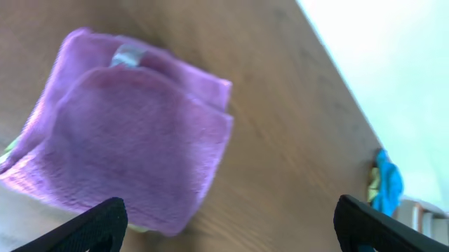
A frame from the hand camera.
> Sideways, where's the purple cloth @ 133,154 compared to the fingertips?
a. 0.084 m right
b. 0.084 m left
b.
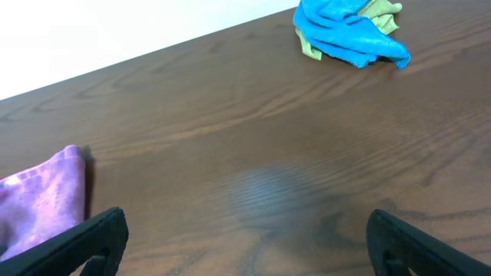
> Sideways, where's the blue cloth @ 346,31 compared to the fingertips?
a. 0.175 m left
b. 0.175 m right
b.
